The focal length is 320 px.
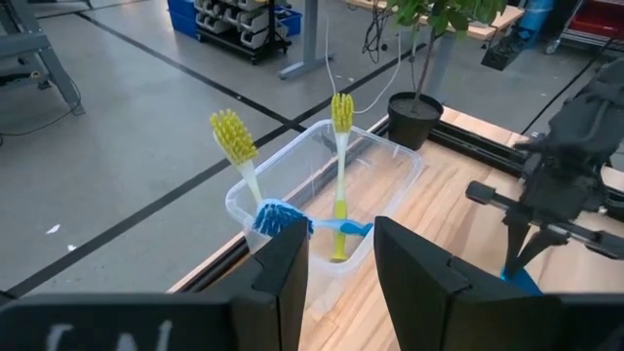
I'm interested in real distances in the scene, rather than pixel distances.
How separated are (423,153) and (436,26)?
27.4 cm

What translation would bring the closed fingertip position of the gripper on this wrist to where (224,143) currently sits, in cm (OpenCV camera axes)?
(-11.3, -5.9, 25.3)

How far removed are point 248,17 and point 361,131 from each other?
9.098 ft

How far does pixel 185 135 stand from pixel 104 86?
1.08m

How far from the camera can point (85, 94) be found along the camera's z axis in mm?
2526

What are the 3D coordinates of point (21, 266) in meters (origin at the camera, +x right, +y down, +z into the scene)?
(-1.312, 0.395, 1.403)

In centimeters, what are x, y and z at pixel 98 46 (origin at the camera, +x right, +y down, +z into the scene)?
(-220.0, -135.0, 318.8)

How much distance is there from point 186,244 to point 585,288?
1.48 metres

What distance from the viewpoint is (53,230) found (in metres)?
1.55

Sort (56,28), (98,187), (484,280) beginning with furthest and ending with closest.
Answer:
1. (56,28)
2. (98,187)
3. (484,280)

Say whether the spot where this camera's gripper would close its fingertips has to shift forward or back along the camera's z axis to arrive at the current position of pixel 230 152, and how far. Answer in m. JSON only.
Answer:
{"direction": "forward", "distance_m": 0.257}

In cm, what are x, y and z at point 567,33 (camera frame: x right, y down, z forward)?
(293.5, -167.9, 361.9)

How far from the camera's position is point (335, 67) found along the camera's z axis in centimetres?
308.5

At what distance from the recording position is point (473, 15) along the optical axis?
1.778 feet

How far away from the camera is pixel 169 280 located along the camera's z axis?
54.61 inches

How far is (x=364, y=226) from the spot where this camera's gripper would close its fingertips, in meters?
0.41

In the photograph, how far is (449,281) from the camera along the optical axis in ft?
0.20

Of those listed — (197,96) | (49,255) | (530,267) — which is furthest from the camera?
(197,96)

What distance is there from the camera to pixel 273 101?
2572mm

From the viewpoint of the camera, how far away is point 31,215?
161.1cm

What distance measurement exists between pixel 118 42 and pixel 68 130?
1.61 metres

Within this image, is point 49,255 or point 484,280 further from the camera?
point 49,255

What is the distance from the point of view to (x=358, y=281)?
0.48 m

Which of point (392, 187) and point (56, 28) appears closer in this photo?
point (392, 187)

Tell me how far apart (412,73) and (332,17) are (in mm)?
1690

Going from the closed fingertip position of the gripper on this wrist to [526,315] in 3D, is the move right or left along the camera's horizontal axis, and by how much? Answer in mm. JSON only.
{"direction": "right", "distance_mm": 17}
